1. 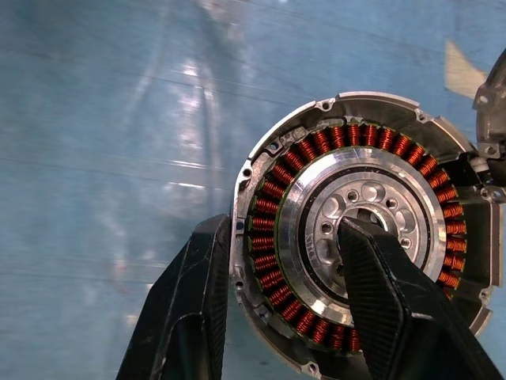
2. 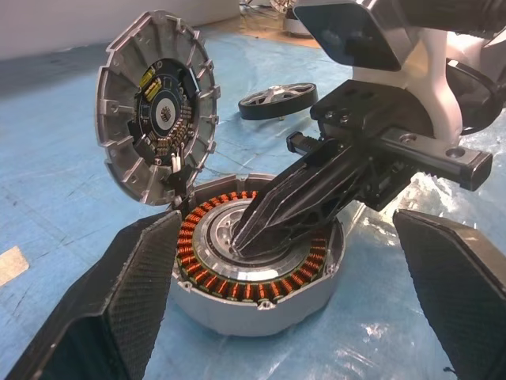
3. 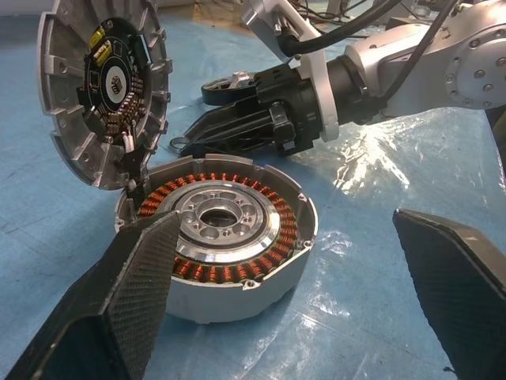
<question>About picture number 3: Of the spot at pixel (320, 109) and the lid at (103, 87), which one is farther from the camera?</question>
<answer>spot at pixel (320, 109)</answer>
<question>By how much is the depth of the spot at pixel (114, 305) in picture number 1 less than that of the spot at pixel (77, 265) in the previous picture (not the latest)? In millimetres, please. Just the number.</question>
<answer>59</answer>
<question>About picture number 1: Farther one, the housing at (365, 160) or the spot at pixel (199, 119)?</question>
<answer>spot at pixel (199, 119)</answer>
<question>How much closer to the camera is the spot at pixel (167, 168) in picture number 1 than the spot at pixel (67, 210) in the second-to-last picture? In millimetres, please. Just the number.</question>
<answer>83</answer>
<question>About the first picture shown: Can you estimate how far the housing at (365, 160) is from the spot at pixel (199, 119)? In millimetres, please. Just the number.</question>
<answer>70</answer>
